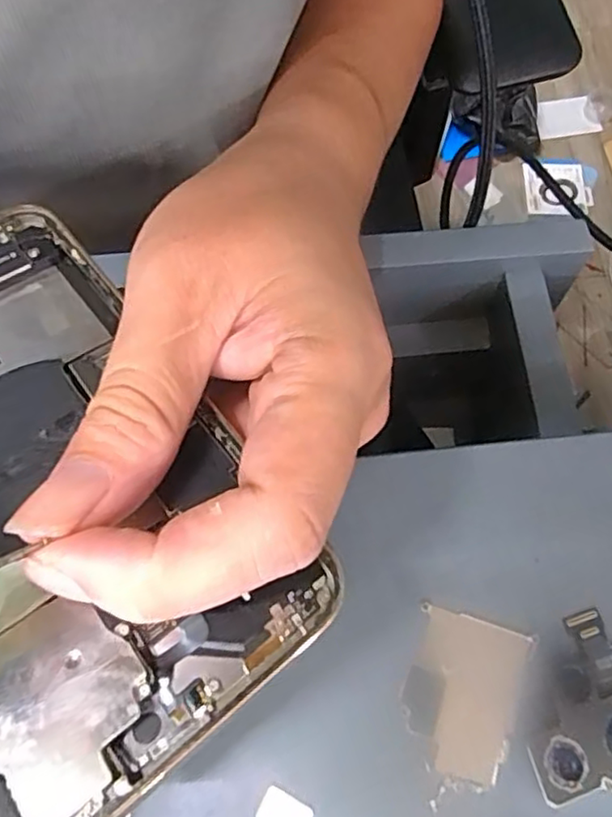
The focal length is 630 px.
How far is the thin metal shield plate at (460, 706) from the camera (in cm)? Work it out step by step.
Edge pixels: (482, 618), (435, 809)
True size ≈ 5.1 cm
Apparent size = √((482 − 435)² + (809 − 618)²) = 197 px
Depth = focal length × true size ÷ apparent size = 630 × 5.1 ÷ 197 = 16.3 cm
